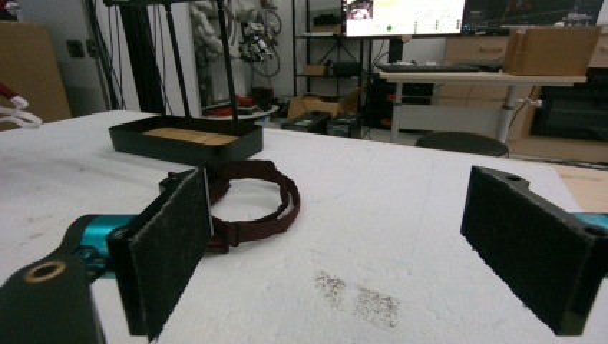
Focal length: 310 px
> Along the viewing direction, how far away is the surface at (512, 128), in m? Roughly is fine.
2.3
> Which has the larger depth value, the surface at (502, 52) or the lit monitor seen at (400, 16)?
surface at (502, 52)
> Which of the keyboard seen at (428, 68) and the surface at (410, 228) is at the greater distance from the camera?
keyboard seen at (428, 68)
